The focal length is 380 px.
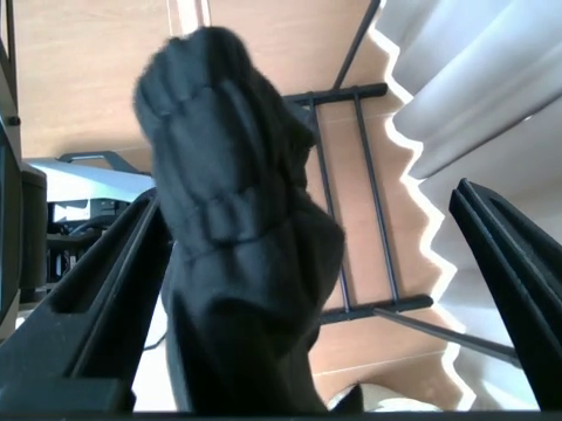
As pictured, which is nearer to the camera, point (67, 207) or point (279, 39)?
point (67, 207)

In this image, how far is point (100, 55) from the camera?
1.31 meters

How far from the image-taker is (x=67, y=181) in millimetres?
985

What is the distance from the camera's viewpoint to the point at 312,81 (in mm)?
1397

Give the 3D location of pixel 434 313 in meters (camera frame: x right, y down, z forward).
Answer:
(0.526, 0.354, 1.259)

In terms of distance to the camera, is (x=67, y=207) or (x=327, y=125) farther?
(x=327, y=125)

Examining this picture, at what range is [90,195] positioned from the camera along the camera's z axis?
98.4 cm

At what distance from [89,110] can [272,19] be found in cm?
74.2

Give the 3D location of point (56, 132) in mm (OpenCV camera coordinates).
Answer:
(-743, -258, 1250)

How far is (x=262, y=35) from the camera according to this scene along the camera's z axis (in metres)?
1.41

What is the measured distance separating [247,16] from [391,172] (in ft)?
2.62

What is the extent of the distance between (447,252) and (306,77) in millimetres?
807

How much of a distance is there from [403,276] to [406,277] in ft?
0.04

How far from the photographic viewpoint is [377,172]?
1.38 metres

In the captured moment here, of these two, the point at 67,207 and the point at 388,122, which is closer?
the point at 67,207

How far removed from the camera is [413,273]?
131.3cm

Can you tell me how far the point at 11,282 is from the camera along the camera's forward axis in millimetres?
385

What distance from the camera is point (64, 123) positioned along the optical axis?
4.129 ft

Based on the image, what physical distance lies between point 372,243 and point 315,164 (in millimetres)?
350

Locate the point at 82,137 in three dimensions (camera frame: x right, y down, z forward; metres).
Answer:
(-0.661, -0.243, 1.257)

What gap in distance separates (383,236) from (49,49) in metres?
1.33
